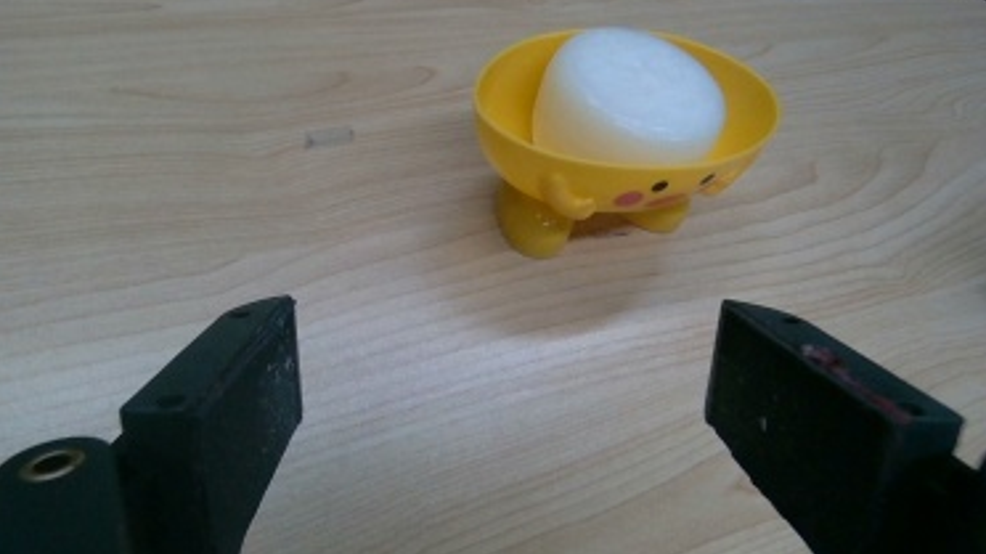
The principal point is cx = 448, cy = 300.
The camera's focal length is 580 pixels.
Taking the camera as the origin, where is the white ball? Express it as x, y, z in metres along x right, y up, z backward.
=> [0.060, 0.064, -0.190]
